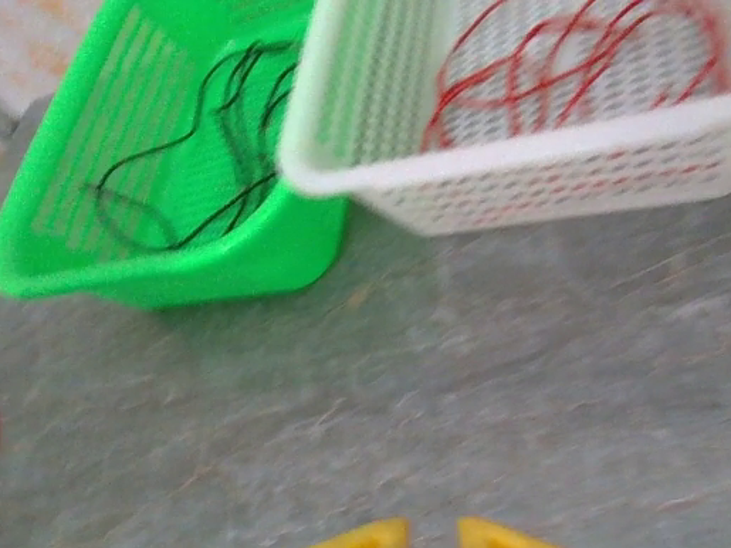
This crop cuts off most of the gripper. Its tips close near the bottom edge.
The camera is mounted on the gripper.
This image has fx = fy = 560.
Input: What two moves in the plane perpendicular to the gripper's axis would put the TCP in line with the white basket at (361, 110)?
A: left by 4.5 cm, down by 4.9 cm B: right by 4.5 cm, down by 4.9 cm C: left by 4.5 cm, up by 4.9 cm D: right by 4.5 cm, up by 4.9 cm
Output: C: left by 4.5 cm, up by 4.9 cm
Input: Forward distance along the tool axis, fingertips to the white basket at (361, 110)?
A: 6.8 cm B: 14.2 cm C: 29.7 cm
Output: C: 29.7 cm
